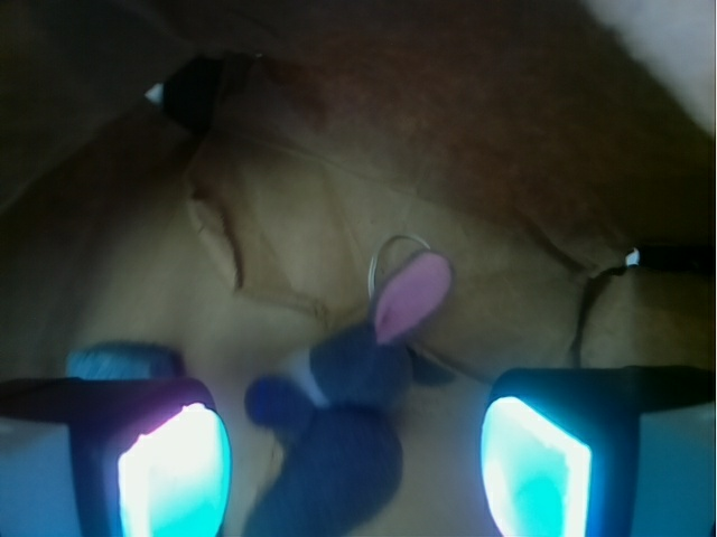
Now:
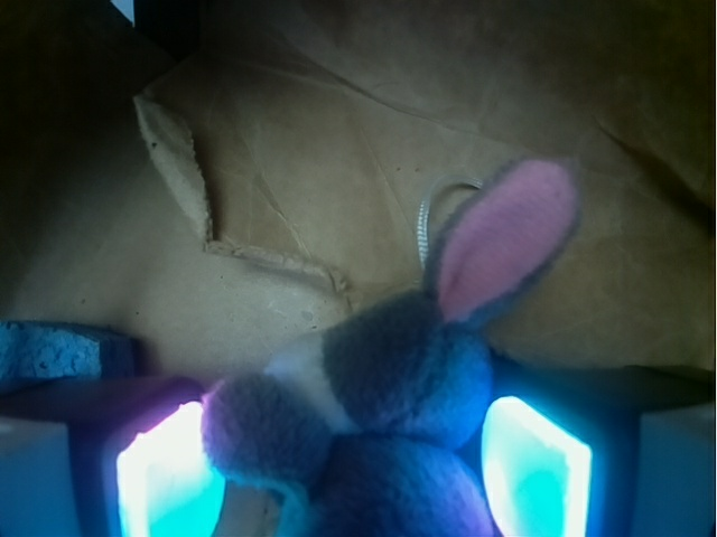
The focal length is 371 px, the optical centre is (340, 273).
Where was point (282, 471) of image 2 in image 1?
[296, 428]
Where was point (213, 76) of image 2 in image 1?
[224, 152]
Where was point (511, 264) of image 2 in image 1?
[418, 315]
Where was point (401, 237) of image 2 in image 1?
[360, 273]
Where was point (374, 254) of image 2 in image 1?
[342, 286]
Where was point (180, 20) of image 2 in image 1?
[196, 106]
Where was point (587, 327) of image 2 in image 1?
[477, 332]
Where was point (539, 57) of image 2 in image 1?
[459, 147]
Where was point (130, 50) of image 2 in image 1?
[156, 127]
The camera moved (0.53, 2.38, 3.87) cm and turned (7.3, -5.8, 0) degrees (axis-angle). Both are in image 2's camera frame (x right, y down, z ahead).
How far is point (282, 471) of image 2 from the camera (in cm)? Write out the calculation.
Match in image 1: (296, 428)
Lens distortion: small
Corrected for the turn = (296, 428) rotated by (-7.3, 5.8, 0) degrees = (332, 486)
Parallax in x = 332 − 282 = 50 px
Pixels from centre = 332 − 340 = -8 px
Depth = (focal length × move right − pixels from centre × move ahead) ÷ parallax = (371 × 0.53 − (-8) × 3.87) ÷ 50 = (196.63 − (-30.96)) ÷ 50 = 227.59 ÷ 50 = 4.6 cm
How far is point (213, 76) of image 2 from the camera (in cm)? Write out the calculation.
Match in image 1: (224, 152)
Lens distortion: small
Corrected for the turn = (224, 152) rotated by (-7.3, 5.8, 0) degrees = (267, 205)
Parallax in y = 205 − 76 = 129 px
Pixels from centre = 205 − 273 = -68 px
Depth = (focal length × move down − pixels from centre × move ahead) ÷ parallax = (371 × 2.38 − (-68) × 3.87) ÷ 129 = (882.98 − (-263.16)) ÷ 129 = 1146.14 ÷ 129 = 8.9 cm
